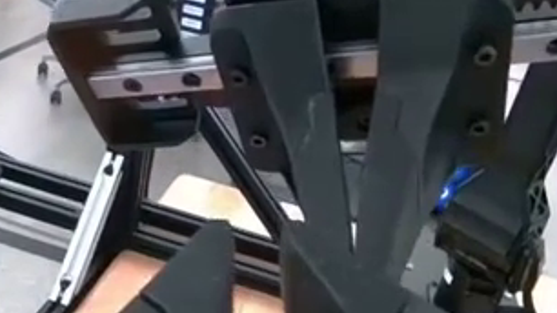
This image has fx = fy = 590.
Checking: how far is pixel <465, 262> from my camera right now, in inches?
Roughly 23 in from the viewpoint.
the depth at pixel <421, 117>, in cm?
14 cm from the camera.
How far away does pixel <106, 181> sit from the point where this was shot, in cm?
Its depth is about 58 cm.
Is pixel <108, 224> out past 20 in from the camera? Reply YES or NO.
YES
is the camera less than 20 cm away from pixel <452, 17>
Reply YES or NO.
YES
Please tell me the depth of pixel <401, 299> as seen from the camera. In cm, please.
Depth: 8 cm.
